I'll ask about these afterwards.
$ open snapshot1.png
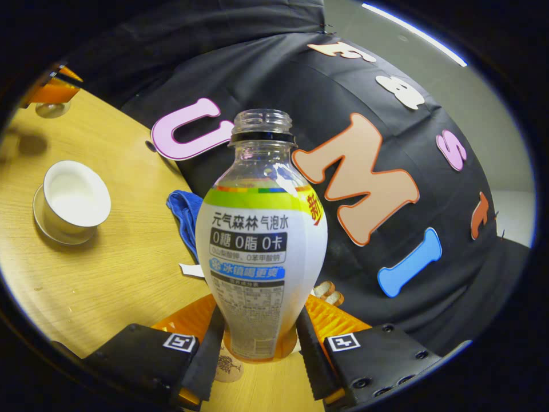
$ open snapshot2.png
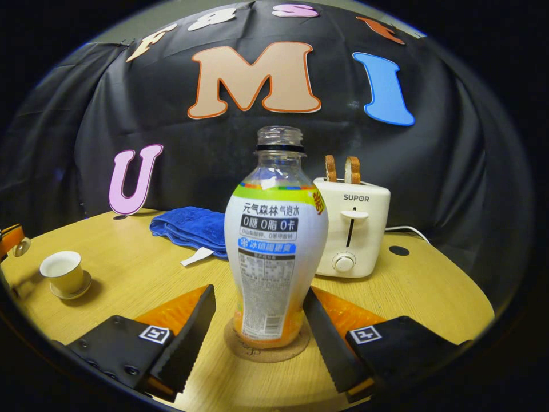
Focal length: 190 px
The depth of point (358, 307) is 0.102 m.
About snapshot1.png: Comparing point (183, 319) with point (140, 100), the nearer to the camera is point (183, 319).
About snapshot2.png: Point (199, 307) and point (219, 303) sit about 0.135 m from each other.
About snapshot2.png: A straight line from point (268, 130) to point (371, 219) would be 0.202 m long.
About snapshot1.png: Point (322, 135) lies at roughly 0.531 m from the camera.
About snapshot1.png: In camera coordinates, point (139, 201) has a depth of 0.328 m.
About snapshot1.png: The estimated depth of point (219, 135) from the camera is 0.544 m.
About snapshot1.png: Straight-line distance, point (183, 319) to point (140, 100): 0.779 m.
